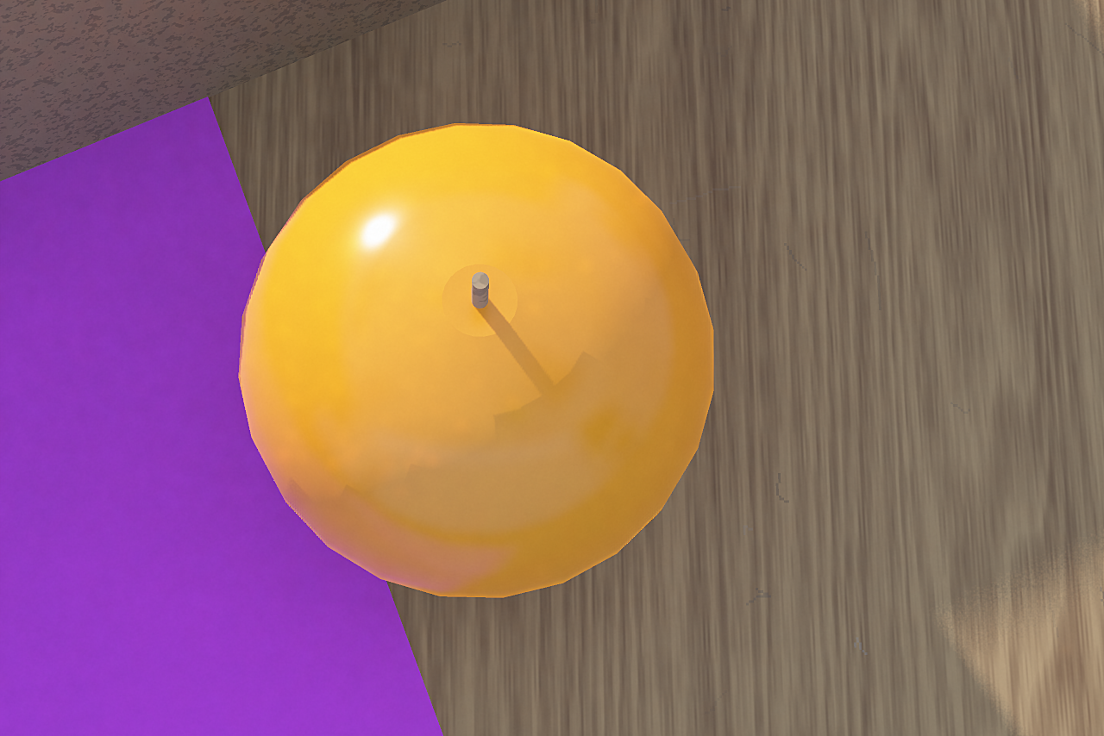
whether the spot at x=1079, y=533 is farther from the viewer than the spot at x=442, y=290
yes
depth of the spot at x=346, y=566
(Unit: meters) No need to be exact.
About 0.35 m from the camera.
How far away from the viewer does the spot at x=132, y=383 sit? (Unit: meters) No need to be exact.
Around 0.35 m.
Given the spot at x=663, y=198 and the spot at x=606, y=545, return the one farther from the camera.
The spot at x=663, y=198 is deeper.
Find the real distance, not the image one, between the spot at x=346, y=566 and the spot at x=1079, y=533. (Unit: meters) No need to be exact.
About 0.13 m, straight-line.
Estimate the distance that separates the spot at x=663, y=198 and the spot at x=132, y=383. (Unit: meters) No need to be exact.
I get 0.11 m.
